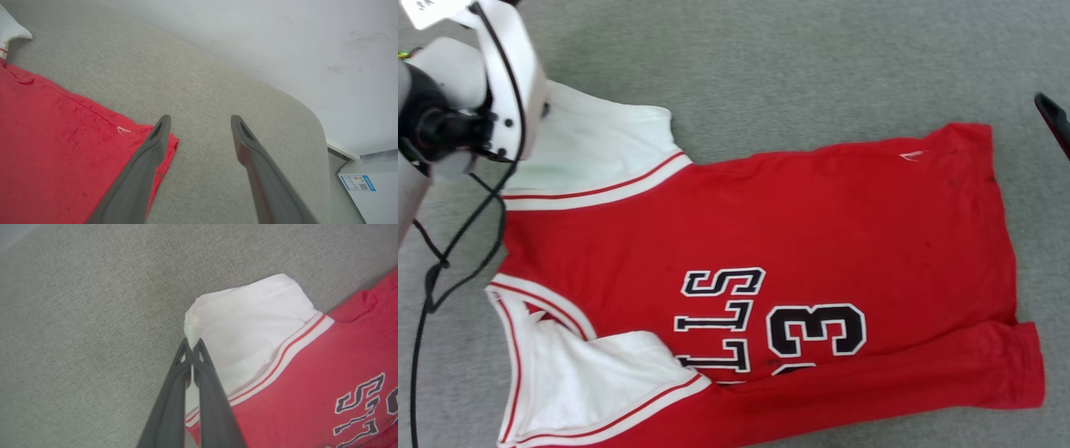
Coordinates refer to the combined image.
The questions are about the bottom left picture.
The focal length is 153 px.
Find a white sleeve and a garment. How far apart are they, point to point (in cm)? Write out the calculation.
White sleeve: pixel (249, 326), depth ≈ 14.3 cm
Garment: pixel (295, 386), depth ≈ 15.5 cm
Offset across the image ≈ 8.1 cm
Depth offset = 15.5 − 14.3 = 1.2 cm
Distance = √(offset across the image² + depth offset²) = √(8.1² + 1.2²) = 8.2 cm
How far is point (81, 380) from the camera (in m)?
0.147
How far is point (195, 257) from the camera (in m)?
0.141
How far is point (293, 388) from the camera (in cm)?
15.5
